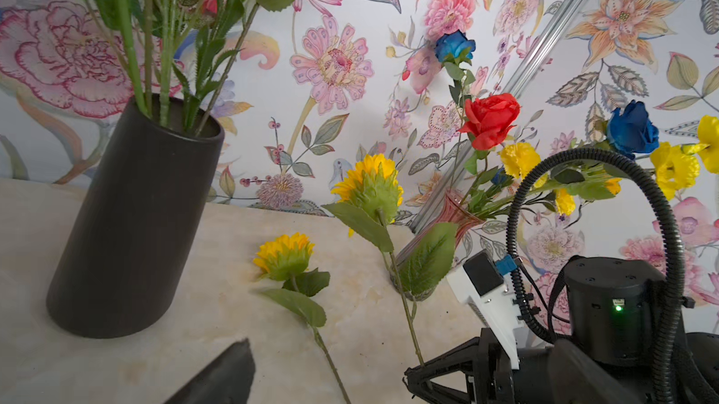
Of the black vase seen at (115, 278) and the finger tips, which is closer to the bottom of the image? the finger tips
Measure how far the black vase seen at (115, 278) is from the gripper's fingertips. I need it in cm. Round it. 30
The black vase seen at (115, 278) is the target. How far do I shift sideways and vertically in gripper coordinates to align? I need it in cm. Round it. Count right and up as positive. [-25, -9]
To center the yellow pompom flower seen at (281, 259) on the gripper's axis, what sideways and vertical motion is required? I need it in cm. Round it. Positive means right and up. [-17, -20]
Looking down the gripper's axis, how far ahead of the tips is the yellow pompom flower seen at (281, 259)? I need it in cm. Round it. 29
